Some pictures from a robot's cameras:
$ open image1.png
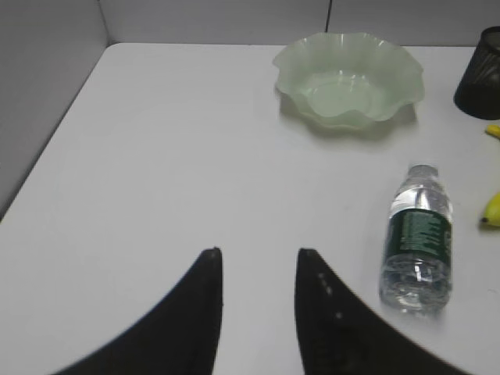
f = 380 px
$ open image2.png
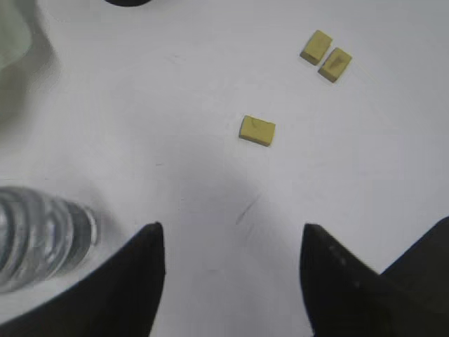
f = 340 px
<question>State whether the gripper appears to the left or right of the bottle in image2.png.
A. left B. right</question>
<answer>B.</answer>
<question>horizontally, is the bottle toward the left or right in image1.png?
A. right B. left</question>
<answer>A.</answer>
